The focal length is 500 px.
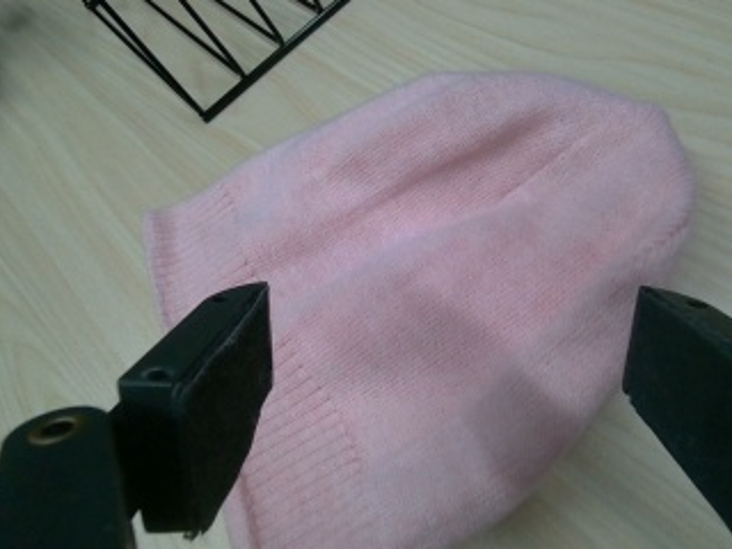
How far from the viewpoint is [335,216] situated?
0.684 feet

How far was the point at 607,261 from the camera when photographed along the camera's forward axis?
0.516 feet

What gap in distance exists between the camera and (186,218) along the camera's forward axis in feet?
0.784

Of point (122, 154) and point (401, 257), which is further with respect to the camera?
point (122, 154)

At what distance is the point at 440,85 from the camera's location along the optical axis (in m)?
0.195

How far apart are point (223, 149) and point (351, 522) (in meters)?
0.206

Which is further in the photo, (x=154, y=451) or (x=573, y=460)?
(x=573, y=460)

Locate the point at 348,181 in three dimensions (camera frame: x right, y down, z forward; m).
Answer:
(-0.007, -0.038, 0.206)

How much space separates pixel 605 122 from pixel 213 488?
0.172 m

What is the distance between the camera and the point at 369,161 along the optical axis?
20.1cm

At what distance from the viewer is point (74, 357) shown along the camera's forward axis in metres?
0.255

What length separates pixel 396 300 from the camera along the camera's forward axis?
0.179 metres

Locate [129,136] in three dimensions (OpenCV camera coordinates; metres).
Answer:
(-0.144, -0.085, 0.313)

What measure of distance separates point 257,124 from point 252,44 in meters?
0.067

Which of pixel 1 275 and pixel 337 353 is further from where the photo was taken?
pixel 1 275

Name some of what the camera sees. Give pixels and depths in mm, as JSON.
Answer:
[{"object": "beanie", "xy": [431, 287], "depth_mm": 176}]

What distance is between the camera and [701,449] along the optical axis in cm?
7.5

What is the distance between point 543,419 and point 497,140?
104 mm
